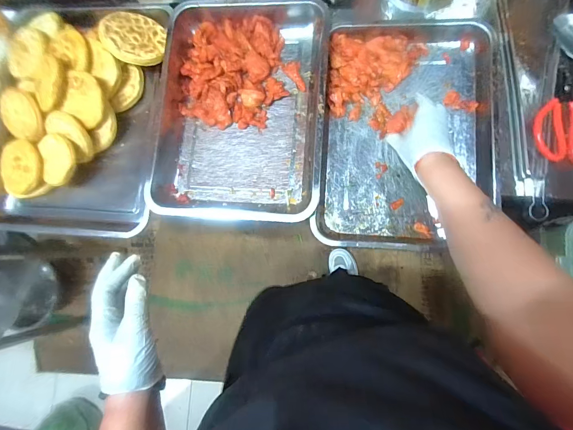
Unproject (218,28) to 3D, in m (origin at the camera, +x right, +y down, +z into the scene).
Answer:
(-0.132, -0.365, 0.633)

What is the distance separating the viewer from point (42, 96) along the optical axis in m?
0.62

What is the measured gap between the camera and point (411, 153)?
47.4 centimetres

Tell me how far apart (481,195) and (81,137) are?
2.169 ft

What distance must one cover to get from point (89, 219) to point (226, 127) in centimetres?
34.2

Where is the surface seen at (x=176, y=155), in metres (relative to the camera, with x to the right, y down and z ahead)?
(-0.203, -0.110, 0.609)

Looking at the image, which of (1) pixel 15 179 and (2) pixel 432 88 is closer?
(2) pixel 432 88

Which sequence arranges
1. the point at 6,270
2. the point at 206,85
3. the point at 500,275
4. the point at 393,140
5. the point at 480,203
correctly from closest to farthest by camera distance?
the point at 500,275 → the point at 480,203 → the point at 393,140 → the point at 206,85 → the point at 6,270

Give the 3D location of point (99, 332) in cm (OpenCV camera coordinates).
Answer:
(-19.9, 12.5, 36.3)

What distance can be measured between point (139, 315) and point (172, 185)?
0.944 ft

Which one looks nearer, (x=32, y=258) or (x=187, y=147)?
(x=187, y=147)

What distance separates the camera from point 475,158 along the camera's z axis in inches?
21.16

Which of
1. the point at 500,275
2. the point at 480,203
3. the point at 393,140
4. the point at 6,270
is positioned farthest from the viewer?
the point at 6,270

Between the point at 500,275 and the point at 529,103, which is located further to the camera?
the point at 529,103

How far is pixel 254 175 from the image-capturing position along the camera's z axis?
590 millimetres

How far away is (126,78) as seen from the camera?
0.64 m

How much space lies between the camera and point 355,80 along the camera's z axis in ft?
1.89

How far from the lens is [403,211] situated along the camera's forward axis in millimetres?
549

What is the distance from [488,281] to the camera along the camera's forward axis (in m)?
0.35

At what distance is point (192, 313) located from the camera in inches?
58.37

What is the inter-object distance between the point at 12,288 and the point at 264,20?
128.3cm

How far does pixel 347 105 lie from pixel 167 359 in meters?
1.33

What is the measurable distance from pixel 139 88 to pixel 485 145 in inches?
25.43
